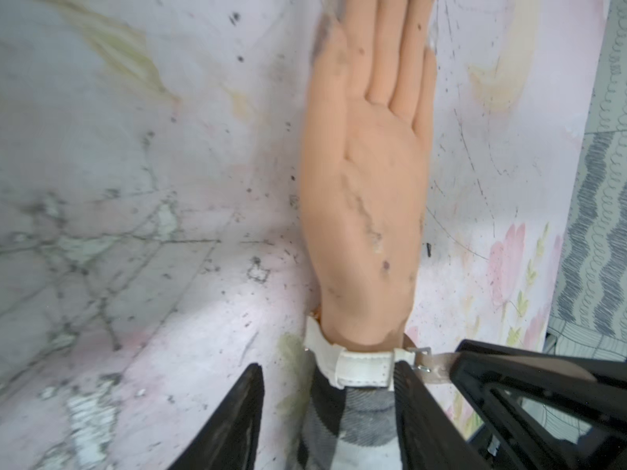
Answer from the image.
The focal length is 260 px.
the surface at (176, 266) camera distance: 0.111 m
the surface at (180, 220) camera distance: 0.109 m
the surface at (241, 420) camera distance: 0.076 m
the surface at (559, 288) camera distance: 0.535 m
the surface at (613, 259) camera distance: 0.463 m
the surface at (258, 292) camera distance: 0.133 m
